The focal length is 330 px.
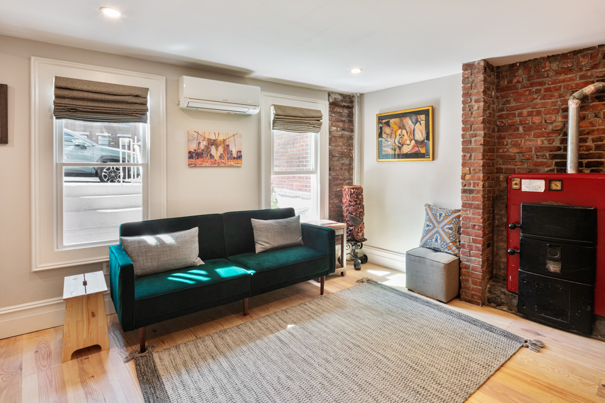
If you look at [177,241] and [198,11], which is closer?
[198,11]

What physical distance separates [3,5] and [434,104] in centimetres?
399

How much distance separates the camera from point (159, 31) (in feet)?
8.62

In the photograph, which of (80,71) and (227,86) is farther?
(227,86)

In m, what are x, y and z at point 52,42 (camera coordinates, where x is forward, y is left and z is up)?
(2.88, 2.12, 1.36)

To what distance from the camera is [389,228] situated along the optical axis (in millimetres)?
4660

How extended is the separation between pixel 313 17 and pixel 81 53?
215cm

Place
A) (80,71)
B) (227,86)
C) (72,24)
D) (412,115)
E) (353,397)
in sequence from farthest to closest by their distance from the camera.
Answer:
(412,115) > (227,86) > (80,71) > (72,24) > (353,397)

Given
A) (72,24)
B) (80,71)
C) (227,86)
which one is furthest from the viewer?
(227,86)

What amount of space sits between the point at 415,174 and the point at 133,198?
329 centimetres

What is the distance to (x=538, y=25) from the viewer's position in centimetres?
246

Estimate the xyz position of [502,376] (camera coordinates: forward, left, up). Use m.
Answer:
(2.25, -1.36, -1.19)

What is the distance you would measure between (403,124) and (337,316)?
2.62m

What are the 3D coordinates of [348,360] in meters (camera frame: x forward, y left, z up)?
(2.46, -0.34, -1.16)

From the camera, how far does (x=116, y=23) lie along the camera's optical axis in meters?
2.49

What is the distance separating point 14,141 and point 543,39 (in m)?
4.44

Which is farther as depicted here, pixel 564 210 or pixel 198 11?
pixel 564 210

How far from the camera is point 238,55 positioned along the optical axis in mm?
3226

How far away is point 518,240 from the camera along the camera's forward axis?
3.12m

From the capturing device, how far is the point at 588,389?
83.3 inches

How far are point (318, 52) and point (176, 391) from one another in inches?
115

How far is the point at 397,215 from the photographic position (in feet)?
14.9

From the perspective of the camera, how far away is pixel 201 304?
9.09 feet
